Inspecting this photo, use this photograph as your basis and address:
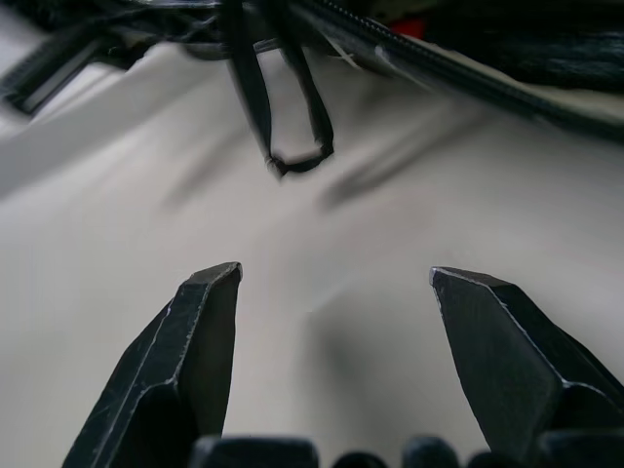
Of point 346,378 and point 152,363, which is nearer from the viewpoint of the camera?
point 152,363

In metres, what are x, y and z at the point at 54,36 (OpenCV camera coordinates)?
(-0.091, -0.071, 0.136)

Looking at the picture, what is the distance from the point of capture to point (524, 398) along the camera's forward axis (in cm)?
6.5

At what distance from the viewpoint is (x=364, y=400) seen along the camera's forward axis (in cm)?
10.8

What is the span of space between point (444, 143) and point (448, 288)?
0.273 ft

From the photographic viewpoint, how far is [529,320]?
0.220 ft

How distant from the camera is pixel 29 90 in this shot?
0.419 ft

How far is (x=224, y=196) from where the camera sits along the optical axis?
17.5 cm

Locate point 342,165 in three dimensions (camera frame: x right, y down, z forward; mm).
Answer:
(16, -30, 167)

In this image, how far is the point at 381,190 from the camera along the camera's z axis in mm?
156

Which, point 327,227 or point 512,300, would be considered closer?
point 512,300

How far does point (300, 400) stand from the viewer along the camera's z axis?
4.50 inches

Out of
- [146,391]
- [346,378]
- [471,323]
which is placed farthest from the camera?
[346,378]

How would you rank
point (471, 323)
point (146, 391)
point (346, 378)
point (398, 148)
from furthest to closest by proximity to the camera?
point (398, 148)
point (346, 378)
point (471, 323)
point (146, 391)

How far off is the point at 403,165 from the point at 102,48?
0.13 meters

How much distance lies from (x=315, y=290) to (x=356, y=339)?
2.5cm

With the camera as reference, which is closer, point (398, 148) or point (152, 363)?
point (152, 363)

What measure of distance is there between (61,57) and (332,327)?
13.5 cm

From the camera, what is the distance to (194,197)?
0.18 m

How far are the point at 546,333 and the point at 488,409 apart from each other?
0.02 m

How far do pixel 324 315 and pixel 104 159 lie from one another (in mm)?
167

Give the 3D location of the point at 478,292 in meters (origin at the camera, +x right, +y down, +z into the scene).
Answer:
(0.036, 0.012, 0.080)

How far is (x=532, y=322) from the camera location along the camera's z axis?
6.7 centimetres
